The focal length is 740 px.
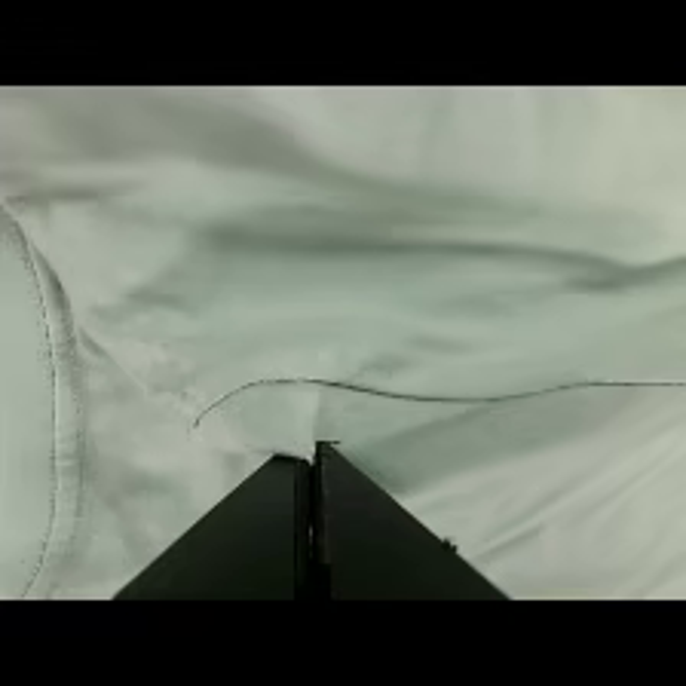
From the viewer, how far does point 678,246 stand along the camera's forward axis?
246mm

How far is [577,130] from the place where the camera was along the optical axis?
220 mm

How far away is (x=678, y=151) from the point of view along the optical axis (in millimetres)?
232

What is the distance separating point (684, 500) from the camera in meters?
0.289

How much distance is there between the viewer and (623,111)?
22.1 centimetres

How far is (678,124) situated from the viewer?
22.8 centimetres
